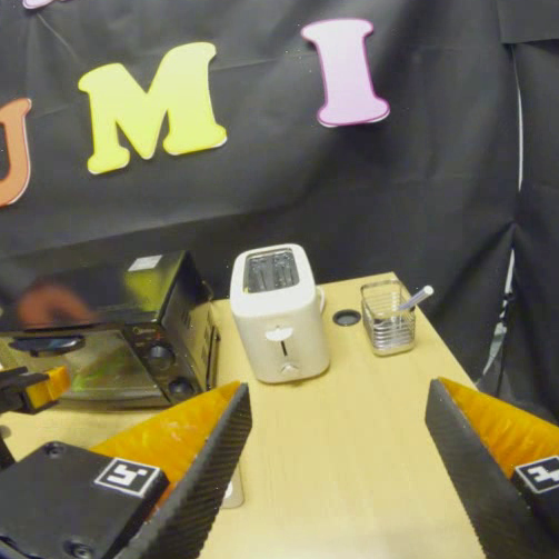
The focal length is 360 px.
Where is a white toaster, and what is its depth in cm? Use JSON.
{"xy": [278, 298], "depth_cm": 44.4}
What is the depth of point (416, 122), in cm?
77.5
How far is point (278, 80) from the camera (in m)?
0.70
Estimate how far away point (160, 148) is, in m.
0.73
